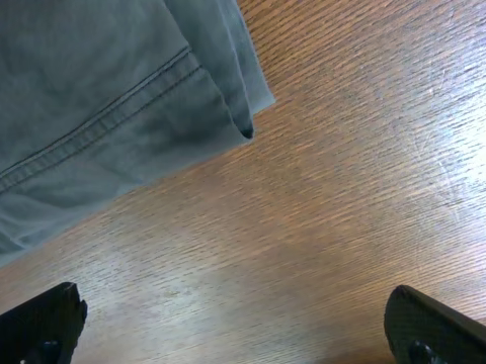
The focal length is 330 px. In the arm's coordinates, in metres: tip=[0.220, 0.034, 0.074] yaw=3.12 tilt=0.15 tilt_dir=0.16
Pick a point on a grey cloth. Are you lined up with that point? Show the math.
Grey cloth: pixel (82, 94)
Where the gripper would land: (259, 174)
Error right in the picture: about -0.081 m
Error up in the picture: about 0.042 m
Picture right, in the arm's axes = (cos(yaw), sin(yaw)) = (cos(3.12), sin(3.12)) = (-1.000, 0.022)
Picture up, in the arm's axes = (-sin(yaw), cos(yaw)) = (-0.022, -1.000)
Move = error right * picture right + error up * picture up = -0.081 * (-1.000, 0.022) + 0.042 * (-0.022, -1.000) = (0.080, -0.044) m
Target = tip + move = (0.220, 0.034) + (0.080, -0.044) = (0.300, -0.010) m
Distance to move = sqrt(0.080^2 + (-0.044)^2) = 0.091 m
Lined up (within 0.02 m)? 0.091 >= 0.02, so no
